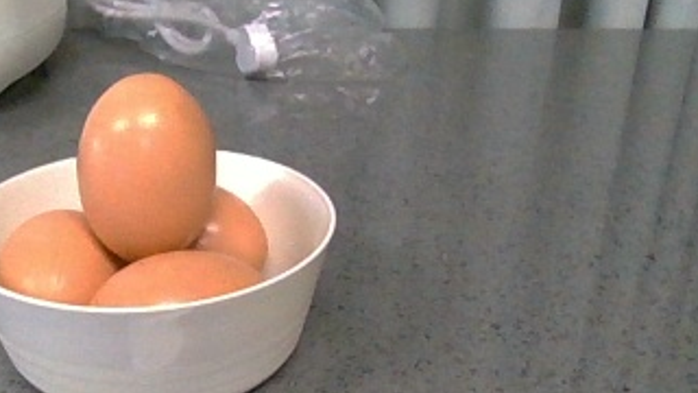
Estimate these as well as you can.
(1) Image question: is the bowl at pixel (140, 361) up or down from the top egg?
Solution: down
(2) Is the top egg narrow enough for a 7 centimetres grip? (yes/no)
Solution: yes
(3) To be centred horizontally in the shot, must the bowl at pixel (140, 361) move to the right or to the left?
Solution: right
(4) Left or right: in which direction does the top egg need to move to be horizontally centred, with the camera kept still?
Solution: right
